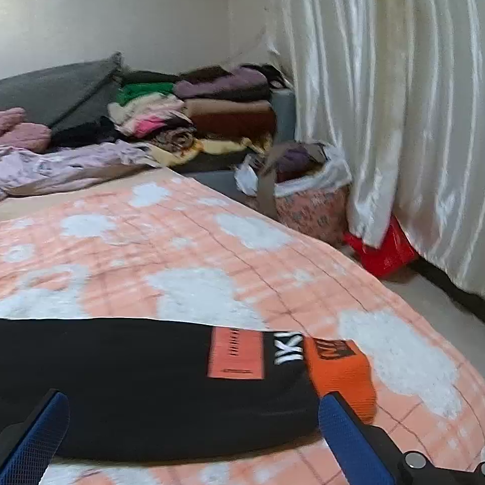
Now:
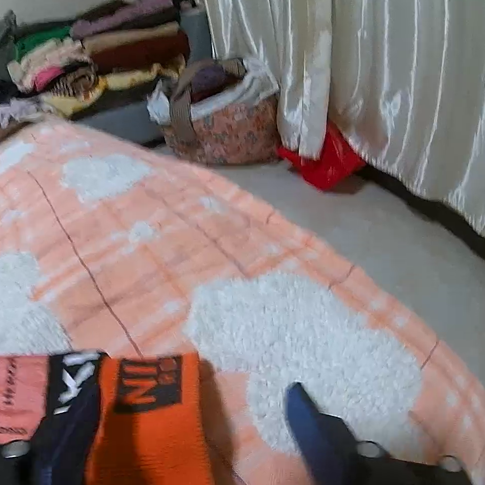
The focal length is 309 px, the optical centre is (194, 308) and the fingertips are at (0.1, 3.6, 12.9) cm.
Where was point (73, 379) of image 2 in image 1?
[284, 344]
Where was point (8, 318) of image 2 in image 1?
[217, 306]
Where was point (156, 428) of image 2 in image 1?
[344, 365]
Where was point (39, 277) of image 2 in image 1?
[237, 287]
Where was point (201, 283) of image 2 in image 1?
[343, 310]
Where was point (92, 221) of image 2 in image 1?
[265, 261]
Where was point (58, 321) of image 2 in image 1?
[259, 315]
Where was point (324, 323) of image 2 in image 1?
[408, 339]
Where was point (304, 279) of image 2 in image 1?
[395, 317]
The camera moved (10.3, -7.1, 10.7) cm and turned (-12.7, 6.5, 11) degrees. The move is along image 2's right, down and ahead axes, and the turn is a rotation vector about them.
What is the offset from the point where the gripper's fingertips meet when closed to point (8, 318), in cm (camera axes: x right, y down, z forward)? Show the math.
Match in image 1: (217, 306)
Lens distortion: too large to triangulate
Depth ≈ 17.2 cm
Right of the camera ≈ -11.9 cm
Down from the camera ≈ 0.6 cm
Offset = (right, down, depth) − fingertips = (-11.9, 0.6, 17.2) − (0.1, 3.6, 12.9) = (-12.0, -3.0, 4.3) cm
Between the fingers? no
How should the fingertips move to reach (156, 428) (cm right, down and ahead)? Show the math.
Match in image 1: (344, 365)
Lens distortion: noticeable, but triangulation still works here
With the camera's turn undone = (344, 365) rotated by (12.7, -6.5, -11) degrees = (303, 270)
Shift in y = 270 − 428 = -158 px
Pixels from centre = 270 − 308 = -38 px
Depth = (focal length × move down − pixels from centre × move ahead) / shift = (309 × (-7.1) − (-38) × 10.7) / (-158) = (-2193.9 − (-406.6)) / (-158) = -1787.3 / (-158) = 11.3 cm
Right of the camera ≈ -1.5 cm
Down from the camera ≈ 4.6 cm
Offset = (right, down, depth) − fingertips = (-1.5, 4.6, 11.3) − (0.1, 3.6, 12.9) = (-1.6, 1.0, -1.6) cm
Between the fingers? yes
